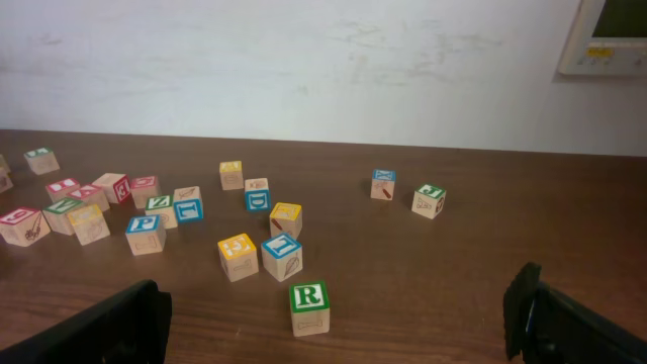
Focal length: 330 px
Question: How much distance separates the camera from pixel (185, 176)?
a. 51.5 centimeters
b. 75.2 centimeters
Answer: a.

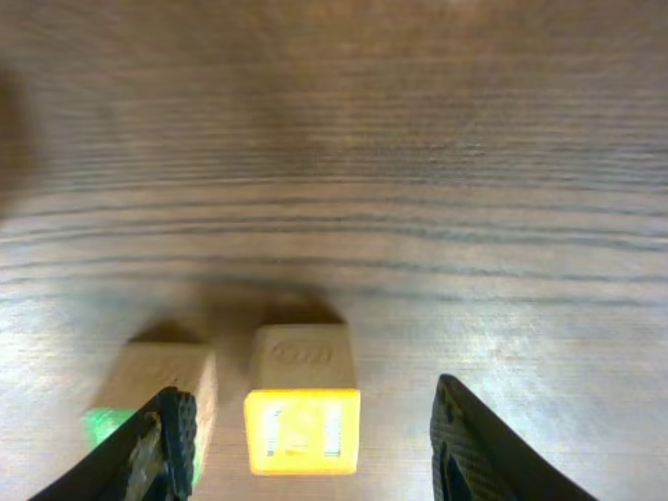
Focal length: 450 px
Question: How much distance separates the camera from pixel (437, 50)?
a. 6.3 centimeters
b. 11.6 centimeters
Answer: b.

